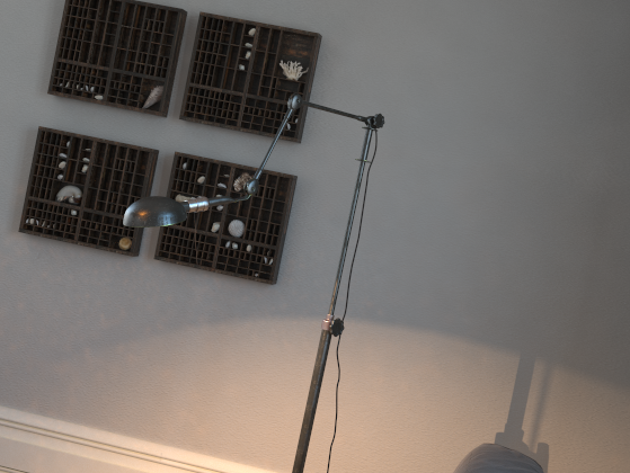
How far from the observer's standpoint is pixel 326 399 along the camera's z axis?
3.73 meters

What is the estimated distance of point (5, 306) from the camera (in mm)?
4005

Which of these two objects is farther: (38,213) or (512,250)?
(38,213)

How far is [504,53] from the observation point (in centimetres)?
365

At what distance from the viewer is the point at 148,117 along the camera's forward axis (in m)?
3.92

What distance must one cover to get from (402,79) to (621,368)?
1.33 meters

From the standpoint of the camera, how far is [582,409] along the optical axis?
3.54 metres

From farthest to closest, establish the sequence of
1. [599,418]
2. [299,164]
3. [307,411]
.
[299,164], [599,418], [307,411]

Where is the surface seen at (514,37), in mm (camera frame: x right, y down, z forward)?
(738, -737, 3643)

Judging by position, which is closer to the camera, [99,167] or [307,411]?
[307,411]

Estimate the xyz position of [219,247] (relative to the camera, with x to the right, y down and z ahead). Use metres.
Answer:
(-0.35, 0.04, 3.77)

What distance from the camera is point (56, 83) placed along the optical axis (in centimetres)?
397

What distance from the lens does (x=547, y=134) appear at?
142 inches

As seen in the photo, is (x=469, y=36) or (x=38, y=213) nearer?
(x=469, y=36)

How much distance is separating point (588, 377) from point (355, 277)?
0.93 meters

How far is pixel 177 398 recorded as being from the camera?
12.6 feet

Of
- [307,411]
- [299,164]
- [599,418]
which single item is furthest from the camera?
[299,164]

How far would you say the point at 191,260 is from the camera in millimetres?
3807

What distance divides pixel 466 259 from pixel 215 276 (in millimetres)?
949

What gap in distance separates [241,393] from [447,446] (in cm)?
80

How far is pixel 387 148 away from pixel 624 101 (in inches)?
35.0

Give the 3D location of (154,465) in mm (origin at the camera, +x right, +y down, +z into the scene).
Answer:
(-595, 859, 3829)

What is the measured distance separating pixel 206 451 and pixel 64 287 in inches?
33.0
